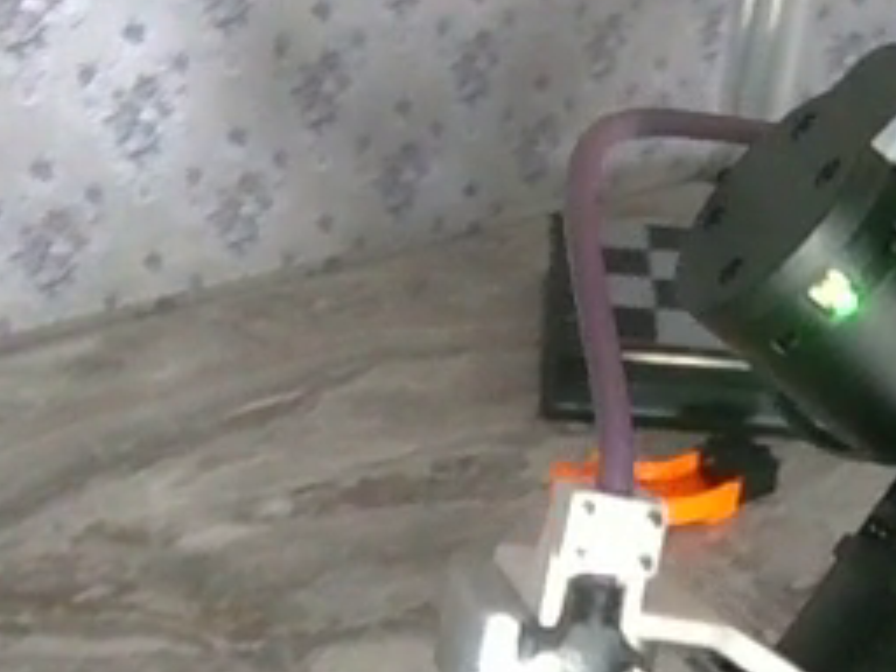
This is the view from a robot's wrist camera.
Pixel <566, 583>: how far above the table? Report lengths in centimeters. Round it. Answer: Its height is 20 centimetres.
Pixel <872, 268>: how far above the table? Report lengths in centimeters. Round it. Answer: Its height is 26 centimetres.
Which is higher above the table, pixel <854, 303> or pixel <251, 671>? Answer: Pixel <854, 303> is higher.
